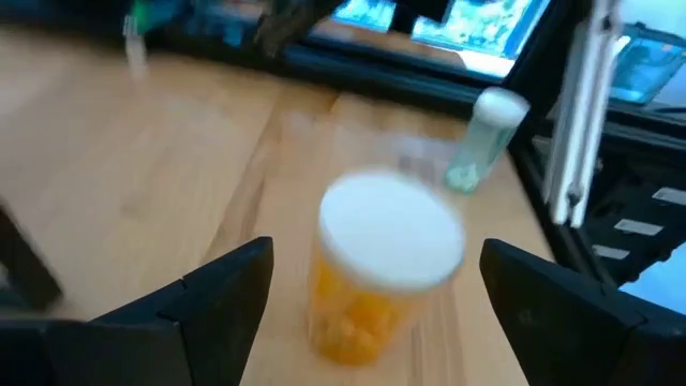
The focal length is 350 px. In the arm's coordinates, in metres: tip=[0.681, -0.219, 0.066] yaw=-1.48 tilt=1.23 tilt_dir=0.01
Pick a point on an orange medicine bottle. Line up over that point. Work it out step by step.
Orange medicine bottle: pixel (377, 272)
Going straight down, the gripper lands at: (378, 256)
Gap right in the picture ≈ -0.004 m
Gap up in the picture ≈ -0.014 m
Picture right, in the arm's axes = (cos(yaw), sin(yaw)) = (cos(-1.48), sin(-1.48)) = (0.091, -0.996)
Picture up, in the arm's axes = (-sin(yaw), cos(yaw)) = (0.996, 0.091)
Move = gap right × picture right + gap up × picture up = -0.004 × (0.091, -0.996) + (-0.014) × (0.996, 0.091) = (-0.014, 0.003) m
New position = tip + move = (0.681, -0.219) + (-0.014, 0.003) = (0.667, -0.216) m
Length of the move = √((-0.014)² + 0.003²) = 0.014 m
Lined up already (within 0.02 m)? 0.014 < 0.02, so yes
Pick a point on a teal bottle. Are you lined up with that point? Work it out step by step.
Teal bottle: pixel (483, 139)
Going straight down, the gripper lands at: (378, 256)
Gap right in the picture ≈ 0.072 m
Gap up in the picture ≈ 0.105 m
Picture right, in the arm's axes = (cos(yaw), sin(yaw)) = (cos(-1.48), sin(-1.48)) = (0.091, -0.996)
Picture up, in the arm's axes = (-sin(yaw), cos(yaw)) = (0.996, 0.091)
Move = gap right × picture right + gap up × picture up = 0.072 × (0.091, -0.996) + 0.105 × (0.996, 0.091) = (0.111, -0.062) m
New position = tip + move = (0.681, -0.219) + (0.111, -0.062) = (0.792, -0.281) m
Length of the move = √(0.111² + (-0.062)²) = 0.127 m
Lined up (within 0.02 m)? 0.127 ≥ 0.02, so no
